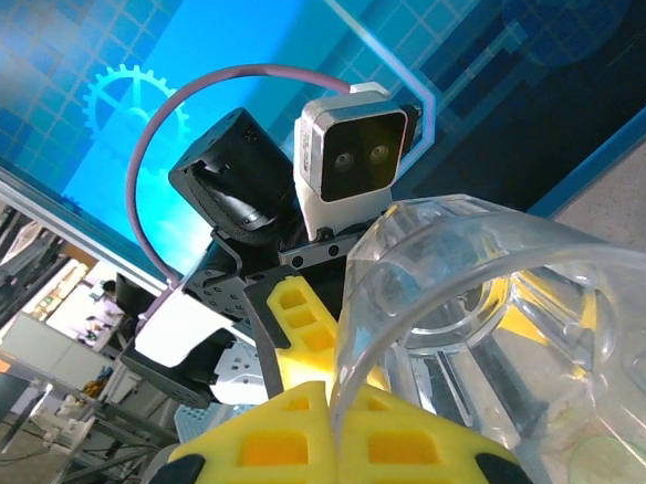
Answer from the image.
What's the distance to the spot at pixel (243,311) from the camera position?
~335 millimetres
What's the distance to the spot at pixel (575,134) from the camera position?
~665 millimetres
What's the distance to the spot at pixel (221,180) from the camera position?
~256 millimetres
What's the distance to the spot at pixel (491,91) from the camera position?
~634 millimetres
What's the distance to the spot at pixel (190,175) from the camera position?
~257 millimetres
